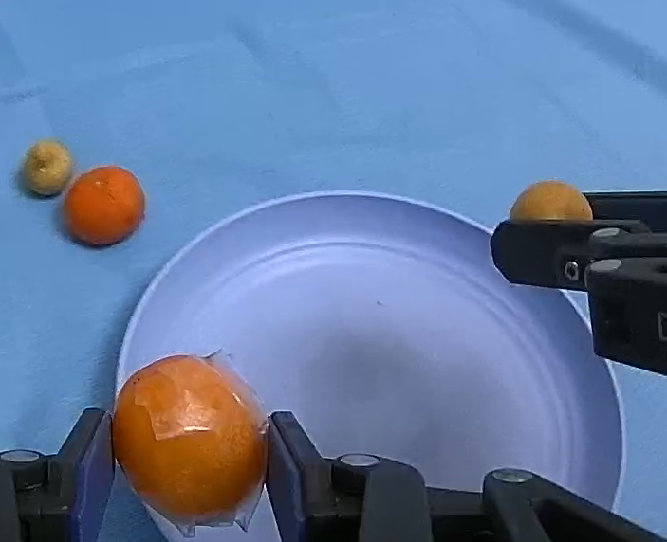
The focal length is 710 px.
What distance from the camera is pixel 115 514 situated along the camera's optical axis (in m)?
0.228

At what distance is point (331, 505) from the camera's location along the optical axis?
0.100 metres

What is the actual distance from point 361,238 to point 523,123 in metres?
0.169

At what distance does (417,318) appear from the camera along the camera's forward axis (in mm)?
306

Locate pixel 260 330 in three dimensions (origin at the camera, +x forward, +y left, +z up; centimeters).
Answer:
(28.8, 3.0, -2.4)

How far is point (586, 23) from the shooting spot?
0.521 meters

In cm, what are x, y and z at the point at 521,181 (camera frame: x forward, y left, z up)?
(38.7, -10.7, 4.9)

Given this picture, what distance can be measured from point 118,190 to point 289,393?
0.384ft

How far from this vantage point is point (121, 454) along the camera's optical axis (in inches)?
5.68

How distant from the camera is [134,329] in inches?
9.79

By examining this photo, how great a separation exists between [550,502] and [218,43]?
38.2 centimetres

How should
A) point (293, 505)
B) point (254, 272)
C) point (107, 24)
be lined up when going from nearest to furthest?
point (293, 505)
point (254, 272)
point (107, 24)

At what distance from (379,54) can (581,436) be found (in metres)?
0.273

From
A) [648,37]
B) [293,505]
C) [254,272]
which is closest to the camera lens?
[293,505]

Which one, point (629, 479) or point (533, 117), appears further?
point (533, 117)

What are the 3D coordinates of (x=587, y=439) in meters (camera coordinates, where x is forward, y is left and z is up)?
(0.272, -0.106, -0.068)

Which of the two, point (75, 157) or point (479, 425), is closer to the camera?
point (479, 425)

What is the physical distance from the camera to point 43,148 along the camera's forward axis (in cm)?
31.5

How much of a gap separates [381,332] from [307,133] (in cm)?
13.3

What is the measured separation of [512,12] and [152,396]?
18.43 inches

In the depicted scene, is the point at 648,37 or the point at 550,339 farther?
the point at 648,37

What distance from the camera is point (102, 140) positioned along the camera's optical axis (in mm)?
347

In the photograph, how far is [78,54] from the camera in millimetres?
387
